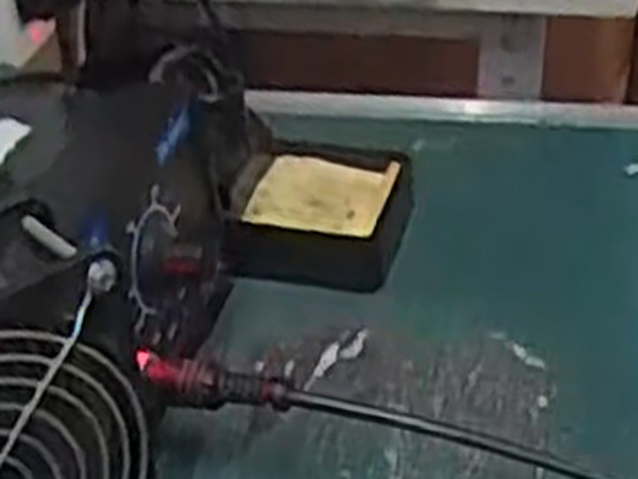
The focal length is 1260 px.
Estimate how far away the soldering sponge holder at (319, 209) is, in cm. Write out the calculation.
Opposite edges: (228, 215), (411, 215)
Actual size ≈ 7.7 cm
Apparent size = 411 − 228 = 183 px
Distance from the camera = focal length × actual size / apparent size = 1260 × 7.7 / 183 = 53.0 cm
